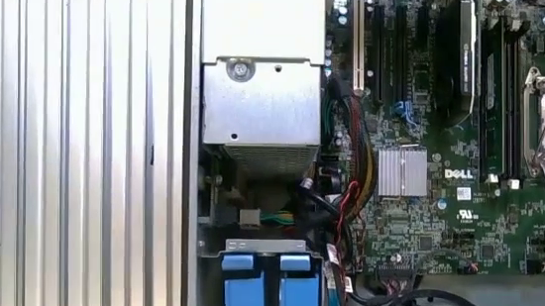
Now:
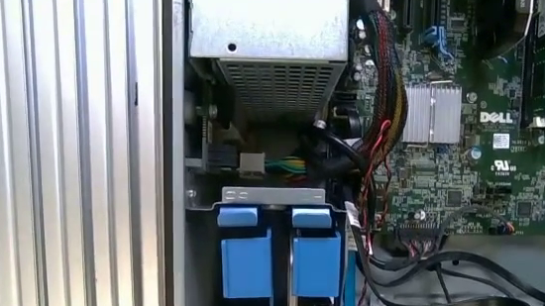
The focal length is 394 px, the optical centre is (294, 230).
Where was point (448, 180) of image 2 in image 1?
[419, 227]
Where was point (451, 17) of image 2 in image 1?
[416, 92]
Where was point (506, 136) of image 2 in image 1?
[468, 189]
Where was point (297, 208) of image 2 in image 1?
[284, 255]
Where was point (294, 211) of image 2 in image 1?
[282, 257]
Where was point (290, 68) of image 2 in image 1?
[278, 149]
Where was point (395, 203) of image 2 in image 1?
[375, 248]
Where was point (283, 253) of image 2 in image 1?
[274, 290]
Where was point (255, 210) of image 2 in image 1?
[251, 257]
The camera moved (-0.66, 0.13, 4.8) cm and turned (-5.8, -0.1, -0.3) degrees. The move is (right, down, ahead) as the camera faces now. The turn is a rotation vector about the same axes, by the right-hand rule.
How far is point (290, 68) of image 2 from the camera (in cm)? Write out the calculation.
Match in image 1: (278, 149)
Lens distortion: small
Corrected for the turn = (278, 149) rotated by (5.8, 0.1, 0.3) degrees = (279, 106)
Shift in y = 106 - 68 = 38 px
Pixels from centre = 106 - 230 = -124 px
Depth = (focal length * move down - pixels from centre * move ahead) / shift = (394 * 0.13 - (-124) * 4.8) / 38 = (51.22 - (-595.2)) / 38 = 646.42 / 38 = 17.0 cm
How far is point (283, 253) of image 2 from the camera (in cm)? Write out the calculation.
Match in image 1: (274, 290)
Lens distortion: small
Corrected for the turn = (274, 290) rotated by (5.8, 0.1, 0.3) degrees = (275, 250)
Shift in x = 275 - 283 = -8 px, too small to triangulate
Depth ≈ 18.2 cm
